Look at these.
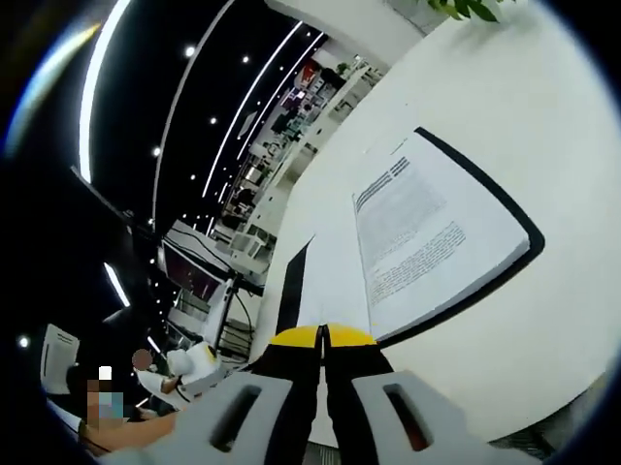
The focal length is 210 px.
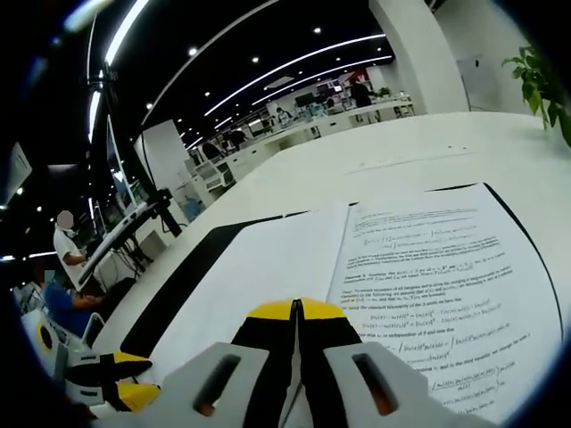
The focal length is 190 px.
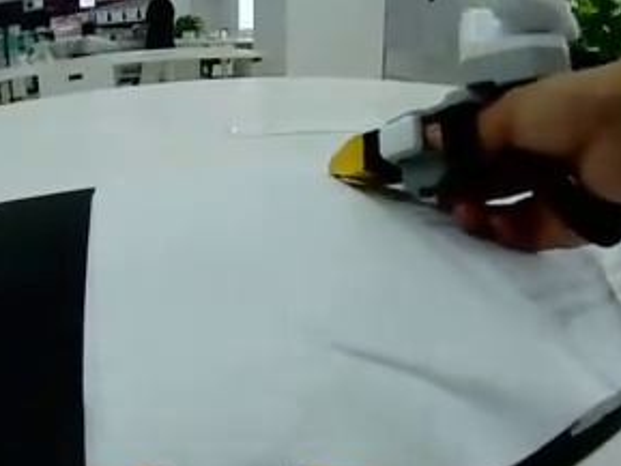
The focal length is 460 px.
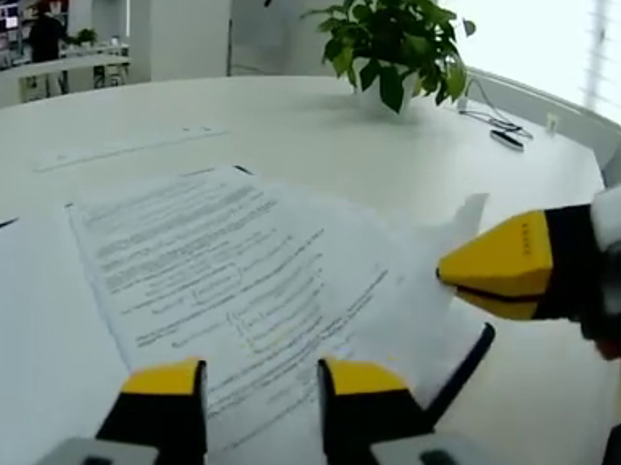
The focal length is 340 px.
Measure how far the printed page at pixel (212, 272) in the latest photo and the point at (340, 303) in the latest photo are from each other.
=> 0.082 m
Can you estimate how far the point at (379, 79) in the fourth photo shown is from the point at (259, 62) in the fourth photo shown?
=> 2.974 m
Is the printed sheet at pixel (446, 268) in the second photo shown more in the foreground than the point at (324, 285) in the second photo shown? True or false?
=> True
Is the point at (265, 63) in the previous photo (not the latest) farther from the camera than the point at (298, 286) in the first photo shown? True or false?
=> True
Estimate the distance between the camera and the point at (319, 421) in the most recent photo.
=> 0.136 m
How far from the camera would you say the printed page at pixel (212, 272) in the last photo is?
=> 0.209 m
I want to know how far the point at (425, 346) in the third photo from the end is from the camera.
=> 0.065 m
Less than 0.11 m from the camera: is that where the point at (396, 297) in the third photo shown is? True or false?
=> False
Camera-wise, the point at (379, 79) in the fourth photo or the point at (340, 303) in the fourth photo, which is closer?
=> The point at (340, 303) in the fourth photo
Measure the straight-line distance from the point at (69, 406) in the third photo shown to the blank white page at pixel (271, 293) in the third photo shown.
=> 0.102 m
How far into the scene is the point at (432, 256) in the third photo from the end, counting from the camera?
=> 0.112 m
